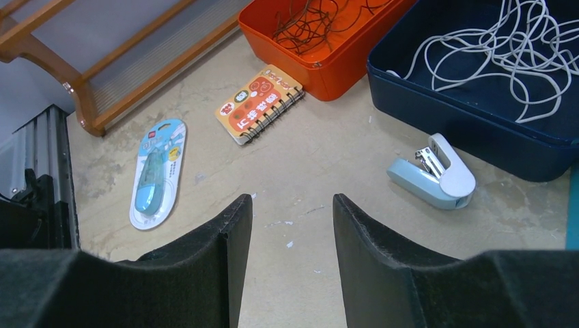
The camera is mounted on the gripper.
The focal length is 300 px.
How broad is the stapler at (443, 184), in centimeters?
Roughly 4.6cm.

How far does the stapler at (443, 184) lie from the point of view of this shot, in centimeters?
Around 23.6cm.

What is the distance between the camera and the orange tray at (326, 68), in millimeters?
The camera is 311mm from the orange tray at (326, 68).

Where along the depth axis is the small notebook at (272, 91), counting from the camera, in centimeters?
Somewhere near 37.7cm.

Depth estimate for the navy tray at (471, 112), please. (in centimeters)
Depth: 22.9cm.

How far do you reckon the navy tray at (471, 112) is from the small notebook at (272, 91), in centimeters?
Straight line: 22.9cm.

